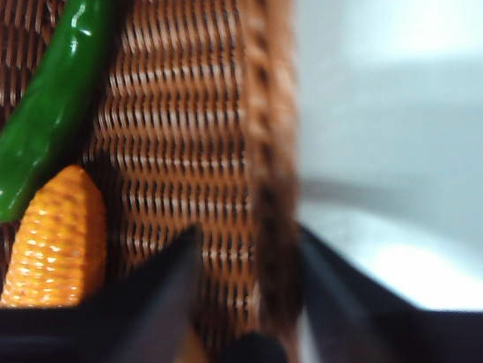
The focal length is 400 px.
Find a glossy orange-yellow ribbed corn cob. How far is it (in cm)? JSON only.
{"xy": [57, 266], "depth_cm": 18.3}
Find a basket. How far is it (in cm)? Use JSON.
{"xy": [188, 143], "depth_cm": 19.1}
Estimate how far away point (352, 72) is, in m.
0.168
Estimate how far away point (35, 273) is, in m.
0.182
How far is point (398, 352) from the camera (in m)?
0.062
